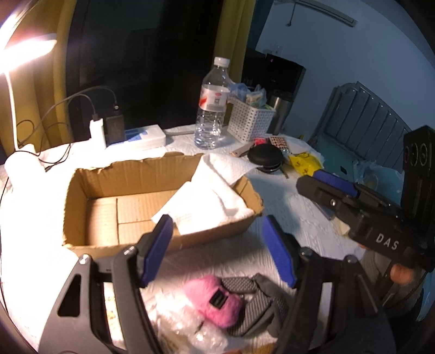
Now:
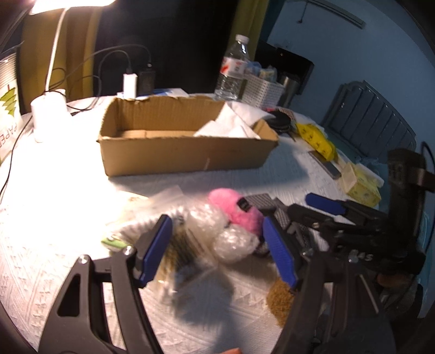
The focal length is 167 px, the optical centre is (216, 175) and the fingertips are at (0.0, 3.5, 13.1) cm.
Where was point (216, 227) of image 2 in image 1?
[189, 331]
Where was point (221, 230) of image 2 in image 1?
[192, 333]
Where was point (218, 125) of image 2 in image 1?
[194, 186]
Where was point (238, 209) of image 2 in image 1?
[211, 307]
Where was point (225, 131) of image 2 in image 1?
[202, 195]
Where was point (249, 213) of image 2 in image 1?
[222, 309]
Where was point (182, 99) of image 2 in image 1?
[149, 161]
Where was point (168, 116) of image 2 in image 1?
[138, 180]
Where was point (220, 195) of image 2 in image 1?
[193, 291]
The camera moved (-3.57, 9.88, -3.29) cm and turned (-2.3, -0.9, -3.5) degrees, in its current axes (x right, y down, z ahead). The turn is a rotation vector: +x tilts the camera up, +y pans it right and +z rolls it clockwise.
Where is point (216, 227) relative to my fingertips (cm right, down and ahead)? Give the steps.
Match in image 1: (189, 331)
Lens distortion: too large to triangulate
Estimated depth ≈ 14.5 cm
Right of the camera ≈ 0.0 cm
Down from the camera ≈ 4.7 cm
From the fingertips = (right, down, depth) - fingertips = (0.0, 4.7, 14.5) - (0.0, 3.5, 13.1) = (0.0, 1.2, 1.4) cm
Would the fingertips close on that exact spot? maybe
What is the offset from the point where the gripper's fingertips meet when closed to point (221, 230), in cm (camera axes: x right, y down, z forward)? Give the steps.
Match in image 1: (192, 333)
Lens distortion: too large to triangulate
Estimated depth ≈ 14.5 cm
Right of the camera = (x - centre x) * depth / focal length = (221 - 216) * 14.5 / 167 = 0.4 cm
Down from the camera = (y - centre y) * depth / focal length = (230 - 175) * 14.5 / 167 = 4.8 cm
From the fingertips = (right, down, depth) - fingertips = (0.4, 4.8, 14.5) - (0.0, 3.5, 13.1) = (0.4, 1.3, 1.4) cm
Would the fingertips close on that exact spot? maybe
